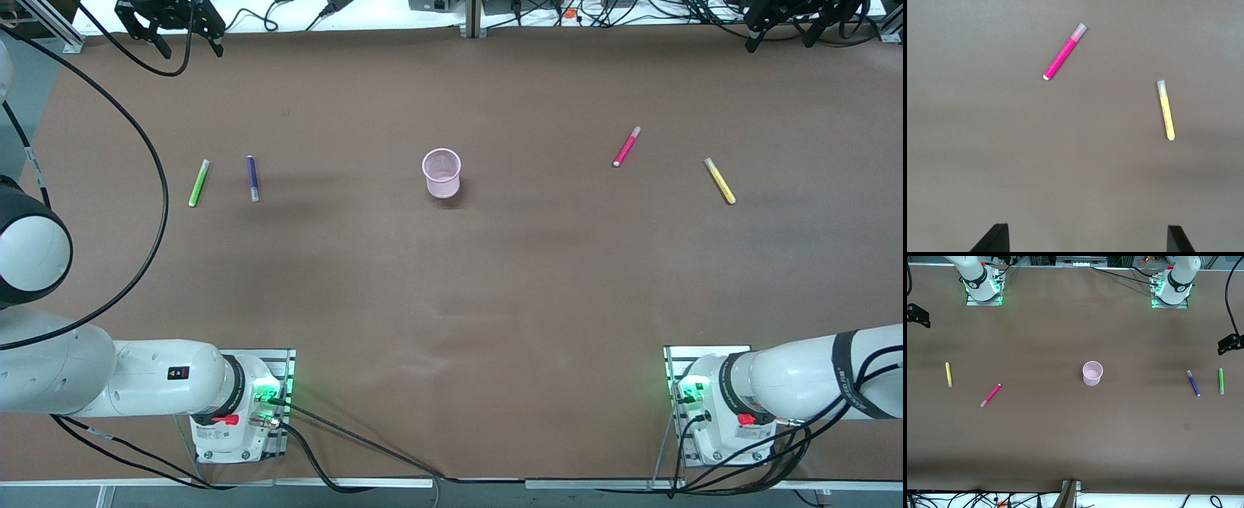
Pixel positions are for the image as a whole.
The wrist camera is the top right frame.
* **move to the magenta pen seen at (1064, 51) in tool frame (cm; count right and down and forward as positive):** (-7.5, -18.1, +39.9)
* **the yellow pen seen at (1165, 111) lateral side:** right
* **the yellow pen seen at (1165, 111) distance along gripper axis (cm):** 42.1
